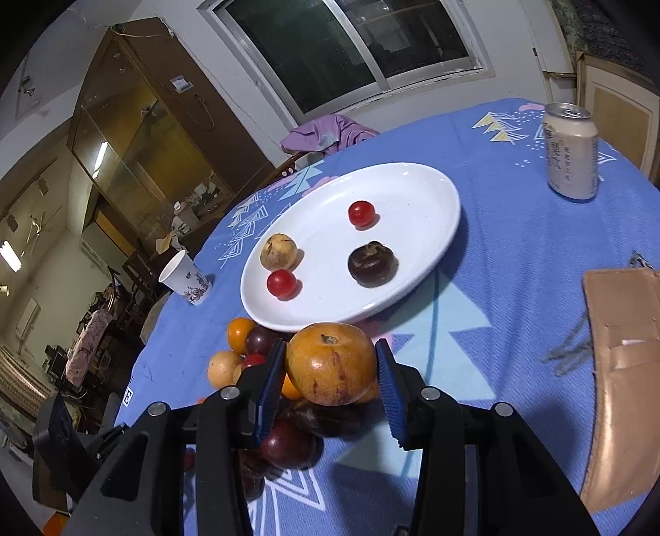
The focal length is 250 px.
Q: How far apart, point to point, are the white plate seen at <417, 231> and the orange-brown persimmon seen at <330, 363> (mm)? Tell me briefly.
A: Just about 187 mm.
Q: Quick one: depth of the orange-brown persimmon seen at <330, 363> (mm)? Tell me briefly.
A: Approximately 97 mm.
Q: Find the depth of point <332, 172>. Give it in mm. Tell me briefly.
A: Around 474 mm.
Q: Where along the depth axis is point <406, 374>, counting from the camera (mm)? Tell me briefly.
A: Around 86 mm.
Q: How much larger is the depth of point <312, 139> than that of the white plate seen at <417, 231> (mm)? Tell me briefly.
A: 784 mm, approximately.
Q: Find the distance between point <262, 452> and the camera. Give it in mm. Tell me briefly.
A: The camera is 140 mm from point <262, 452>.
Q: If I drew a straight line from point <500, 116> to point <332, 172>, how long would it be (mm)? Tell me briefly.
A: It's about 357 mm.
